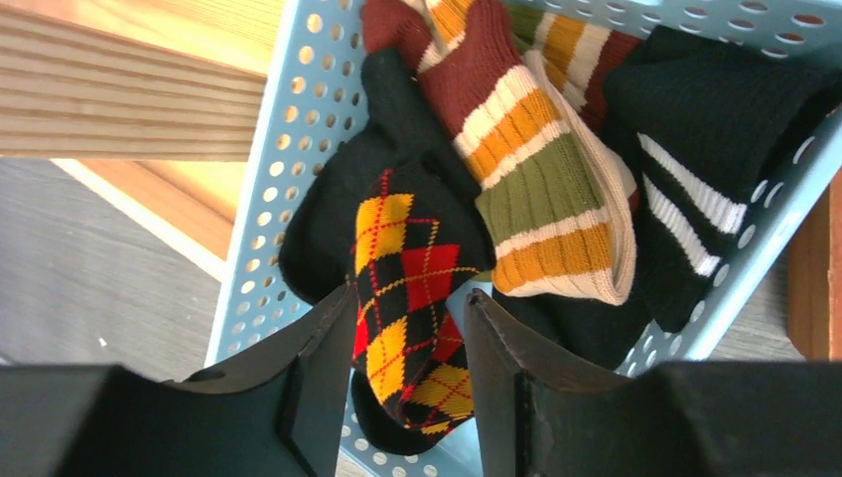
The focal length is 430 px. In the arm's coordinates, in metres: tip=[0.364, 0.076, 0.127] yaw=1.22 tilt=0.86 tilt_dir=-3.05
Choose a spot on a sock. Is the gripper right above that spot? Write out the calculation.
Sock: pixel (694, 88)
Where the gripper would land: (478, 262)
Gap right in the image ≈ 0.085 m
Gap up in the image ≈ 0.070 m
Image right, in the arm's axes = (cos(yaw), sin(yaw)) = (cos(1.22), sin(1.22)) = (0.344, 0.939)
Image up, in the arm's axes = (-sin(yaw), cos(yaw)) = (-0.939, 0.344)
Move = gap right × image right + gap up × image up = 0.085 × (0.344, 0.939) + 0.070 × (-0.939, 0.344) = (-0.036, 0.104) m
New position = tip + move = (0.364, 0.076) + (-0.036, 0.104) = (0.328, 0.180) m
Distance to move = √((-0.036)² + 0.104²) = 0.110 m
Lined up (within 0.02 m)? 0.110 ≥ 0.02, so no
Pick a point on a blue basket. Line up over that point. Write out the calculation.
Blue basket: pixel (311, 118)
Where the gripper would land: (478, 262)
Gap right in the image ≈ -0.089 m
Gap up in the image ≈ 0.075 m
Image right, in the arm's axes = (cos(yaw), sin(yaw)) = (cos(1.22), sin(1.22)) = (0.344, 0.939)
Image up, in the arm's axes = (-sin(yaw), cos(yaw)) = (-0.939, 0.344)
Move = gap right × image right + gap up × image up = -0.089 × (0.344, 0.939) + 0.075 × (-0.939, 0.344) = (-0.101, -0.058) m
New position = tip + move = (0.364, 0.076) + (-0.101, -0.058) = (0.263, 0.018) m
Distance to move = √((-0.101)² + (-0.058)²) = 0.116 m
Already lined up (within 0.02 m)? 0.116 ≥ 0.02, so no
